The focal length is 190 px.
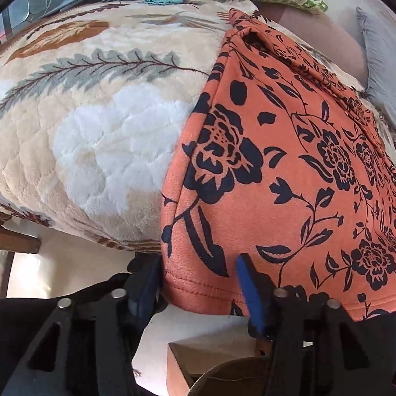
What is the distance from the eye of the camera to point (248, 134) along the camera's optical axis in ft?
0.415

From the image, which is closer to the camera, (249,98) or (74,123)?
(74,123)

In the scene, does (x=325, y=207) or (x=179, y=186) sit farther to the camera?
(x=325, y=207)

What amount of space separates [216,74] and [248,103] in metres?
0.035

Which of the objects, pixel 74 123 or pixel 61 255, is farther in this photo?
pixel 61 255

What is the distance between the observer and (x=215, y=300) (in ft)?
0.339

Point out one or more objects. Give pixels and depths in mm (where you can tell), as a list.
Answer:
- grey pillow (381, 67)
- leaf-patterned fleece blanket (91, 137): 106 mm
- cardboard box (192, 359): 402 mm

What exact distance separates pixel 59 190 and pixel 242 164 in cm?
12.9

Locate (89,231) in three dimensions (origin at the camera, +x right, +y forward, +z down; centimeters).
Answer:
(-9.3, 13.9, 2.8)

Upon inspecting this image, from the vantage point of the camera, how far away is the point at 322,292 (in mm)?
134

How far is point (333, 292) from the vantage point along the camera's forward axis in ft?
0.449

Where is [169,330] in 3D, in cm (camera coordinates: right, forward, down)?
(-8.2, 43.7, 38.1)

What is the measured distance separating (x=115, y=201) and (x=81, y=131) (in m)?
0.055

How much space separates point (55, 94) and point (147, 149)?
0.100m

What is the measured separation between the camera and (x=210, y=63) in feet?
0.473

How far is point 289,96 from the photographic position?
0.159m

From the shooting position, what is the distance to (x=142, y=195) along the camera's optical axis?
11.7 centimetres

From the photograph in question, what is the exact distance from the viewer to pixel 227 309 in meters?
0.107
